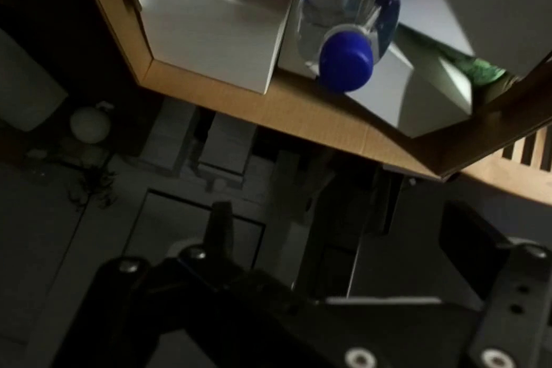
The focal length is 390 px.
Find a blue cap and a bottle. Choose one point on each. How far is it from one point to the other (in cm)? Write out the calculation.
Blue cap: at (345, 58), depth ~ 21.1 cm
Bottle: at (348, 16), depth ~ 23.9 cm
Difference in the image plane ~ 3.5 cm
Depth difference = 23.9 - 21.1 = 2.8 cm
Straight-line distance = sqrt(difference in the image plane**2 + depth difference**2) = sqrt(3.5**2 + 2.8**2) = 4.5 cm
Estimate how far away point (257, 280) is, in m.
0.095
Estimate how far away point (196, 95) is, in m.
0.467
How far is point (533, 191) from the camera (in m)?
0.821
